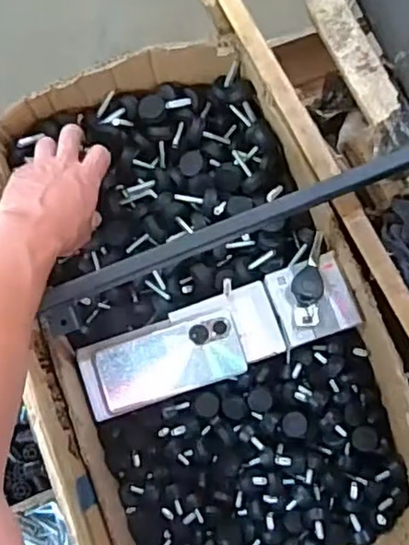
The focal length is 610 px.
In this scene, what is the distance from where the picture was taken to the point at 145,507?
66.2 centimetres

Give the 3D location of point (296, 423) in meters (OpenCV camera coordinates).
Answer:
(0.099, 0.163, 0.649)

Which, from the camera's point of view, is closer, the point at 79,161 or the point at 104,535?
the point at 104,535

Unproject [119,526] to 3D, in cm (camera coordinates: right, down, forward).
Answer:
(-8.7, 26.0, 61.0)

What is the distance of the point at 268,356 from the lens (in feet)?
2.202

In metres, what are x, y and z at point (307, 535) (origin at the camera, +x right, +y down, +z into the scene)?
(0.113, 0.289, 0.654)

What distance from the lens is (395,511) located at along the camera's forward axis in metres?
0.641

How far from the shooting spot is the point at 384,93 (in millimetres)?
653

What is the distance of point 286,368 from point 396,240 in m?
0.183

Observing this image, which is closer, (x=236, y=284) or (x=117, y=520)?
(x=117, y=520)

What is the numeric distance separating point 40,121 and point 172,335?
0.927ft

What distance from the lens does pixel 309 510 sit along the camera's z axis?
2.153ft

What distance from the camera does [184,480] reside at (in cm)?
66.5

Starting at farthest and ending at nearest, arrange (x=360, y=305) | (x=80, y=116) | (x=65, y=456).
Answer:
(x=80, y=116) → (x=360, y=305) → (x=65, y=456)

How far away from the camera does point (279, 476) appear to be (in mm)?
660

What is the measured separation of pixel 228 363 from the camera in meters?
0.669

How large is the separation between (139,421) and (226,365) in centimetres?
11.5

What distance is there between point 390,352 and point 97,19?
1242mm

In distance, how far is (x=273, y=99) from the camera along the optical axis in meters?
0.621

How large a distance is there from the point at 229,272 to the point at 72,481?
28.4 cm

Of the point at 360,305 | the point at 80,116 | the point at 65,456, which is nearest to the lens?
the point at 65,456

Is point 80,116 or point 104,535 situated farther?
point 80,116

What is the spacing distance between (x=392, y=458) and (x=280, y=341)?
6.85 inches
